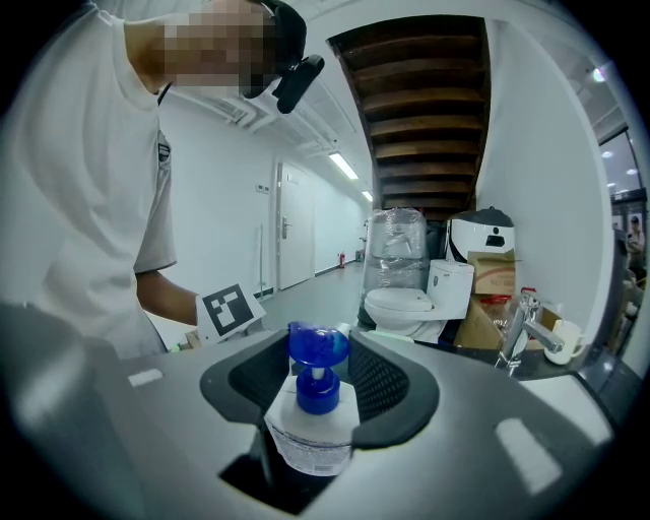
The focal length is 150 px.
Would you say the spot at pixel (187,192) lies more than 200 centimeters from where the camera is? no
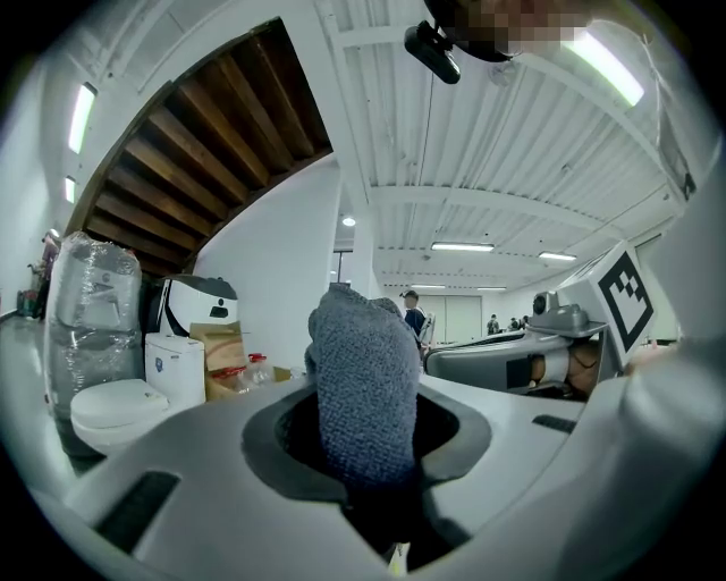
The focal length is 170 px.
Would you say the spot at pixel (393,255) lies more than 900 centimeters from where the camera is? no
